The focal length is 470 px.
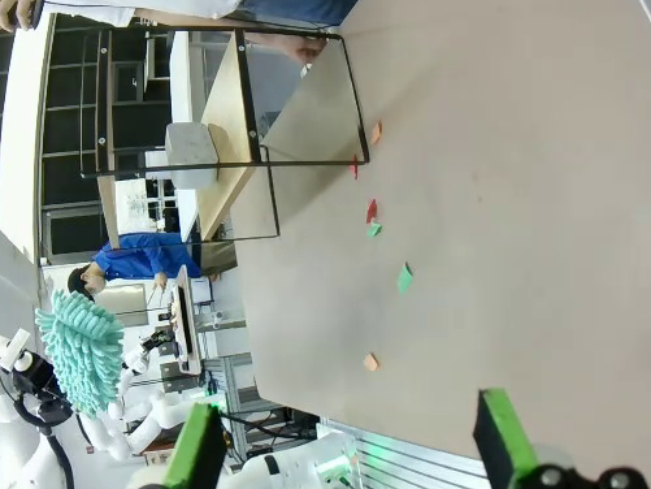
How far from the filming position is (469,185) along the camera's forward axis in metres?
0.443

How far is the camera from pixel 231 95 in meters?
0.609

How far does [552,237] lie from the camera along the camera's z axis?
1.157ft

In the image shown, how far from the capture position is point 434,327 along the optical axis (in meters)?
0.512

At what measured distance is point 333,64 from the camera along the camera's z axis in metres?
0.688

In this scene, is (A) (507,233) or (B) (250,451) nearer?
(A) (507,233)

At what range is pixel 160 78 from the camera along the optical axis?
4.587 metres

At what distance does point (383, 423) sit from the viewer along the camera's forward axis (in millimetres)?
628

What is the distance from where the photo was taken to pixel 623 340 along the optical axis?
0.292 meters

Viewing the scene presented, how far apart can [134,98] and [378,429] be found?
469.4 centimetres

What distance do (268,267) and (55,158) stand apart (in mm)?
5190

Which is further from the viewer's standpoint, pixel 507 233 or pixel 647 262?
pixel 507 233

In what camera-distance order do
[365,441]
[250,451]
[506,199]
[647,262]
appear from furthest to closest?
[250,451] > [365,441] > [506,199] > [647,262]

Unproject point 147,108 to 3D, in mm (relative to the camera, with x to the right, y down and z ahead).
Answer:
(-1858, -1446, 4523)

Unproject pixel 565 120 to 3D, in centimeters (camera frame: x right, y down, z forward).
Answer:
(19.0, -10.1, 32.8)

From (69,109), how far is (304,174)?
546.0 cm

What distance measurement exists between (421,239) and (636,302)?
0.272m

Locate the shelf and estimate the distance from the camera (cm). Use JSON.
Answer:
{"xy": [231, 124], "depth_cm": 61.1}
